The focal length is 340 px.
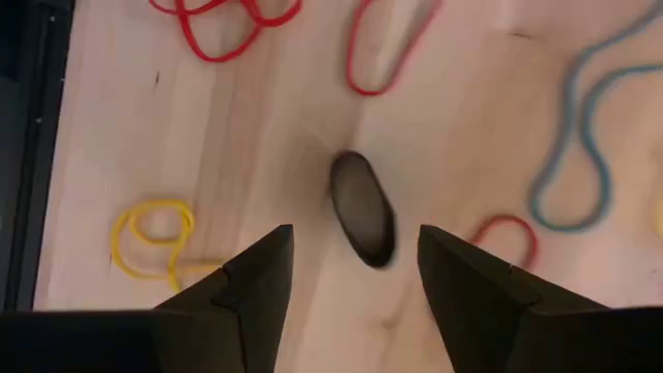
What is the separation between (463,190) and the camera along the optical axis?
16.2 centimetres

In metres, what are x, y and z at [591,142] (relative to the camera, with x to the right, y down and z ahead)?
(0.124, -0.021, 0.159)

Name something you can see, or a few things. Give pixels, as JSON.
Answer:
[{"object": "blue band", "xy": [580, 155]}, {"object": "yellow band", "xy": [156, 238]}]

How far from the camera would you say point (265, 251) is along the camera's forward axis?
8.4 cm

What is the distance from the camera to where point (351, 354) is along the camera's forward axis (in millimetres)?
175

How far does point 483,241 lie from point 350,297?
0.234 ft

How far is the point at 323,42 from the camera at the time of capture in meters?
0.152

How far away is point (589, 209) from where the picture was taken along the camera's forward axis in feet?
0.536

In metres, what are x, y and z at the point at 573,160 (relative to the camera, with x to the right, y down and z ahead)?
(0.116, -0.013, 0.160)

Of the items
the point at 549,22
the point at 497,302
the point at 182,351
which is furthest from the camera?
the point at 549,22

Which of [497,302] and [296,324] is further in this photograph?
[296,324]

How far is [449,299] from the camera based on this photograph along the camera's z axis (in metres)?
0.089

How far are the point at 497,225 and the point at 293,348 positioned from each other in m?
0.120

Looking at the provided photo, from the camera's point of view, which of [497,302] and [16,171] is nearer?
[497,302]

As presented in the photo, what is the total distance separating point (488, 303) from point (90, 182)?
0.176 metres

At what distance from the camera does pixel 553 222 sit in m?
0.164

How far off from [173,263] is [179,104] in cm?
7.8

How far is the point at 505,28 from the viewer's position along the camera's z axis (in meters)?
0.151
